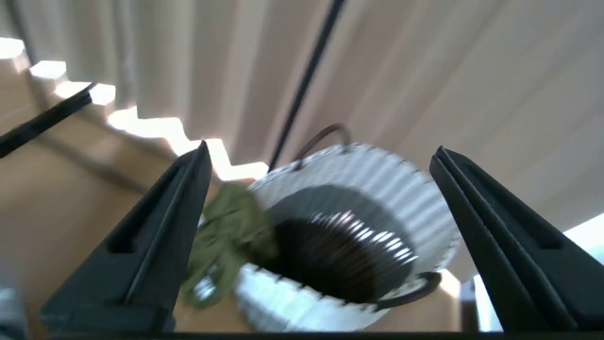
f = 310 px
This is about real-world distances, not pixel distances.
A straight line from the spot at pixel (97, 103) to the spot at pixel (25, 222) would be 45.0 centimeters long.
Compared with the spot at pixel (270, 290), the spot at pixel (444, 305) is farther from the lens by 58.7 centimeters.
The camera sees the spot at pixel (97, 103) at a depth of 105.0 centimeters.
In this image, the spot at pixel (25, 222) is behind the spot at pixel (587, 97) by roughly 12.4 centimeters.
